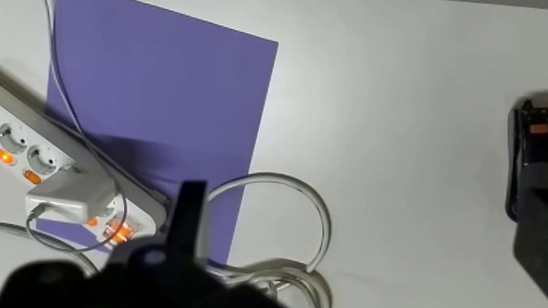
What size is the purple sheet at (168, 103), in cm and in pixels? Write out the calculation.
True size: about 24.1 cm
Edge pixels: (61, 74), (257, 128)
Size in pixels = sqrt((257 - 61)^2 + (128 - 74)^2) = 203 px
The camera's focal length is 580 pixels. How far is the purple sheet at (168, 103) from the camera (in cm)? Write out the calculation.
Depth = focal length * true size / size in pixels = 580 * 24.1 / 203 = 68.9 cm
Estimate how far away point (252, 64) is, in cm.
62.4
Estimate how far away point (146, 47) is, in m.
0.65
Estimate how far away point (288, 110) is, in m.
0.63
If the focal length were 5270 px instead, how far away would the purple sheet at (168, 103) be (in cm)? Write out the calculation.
Depth = focal length * true size / size in pixels = 5270 * 24.1 / 203 = 625.7 cm
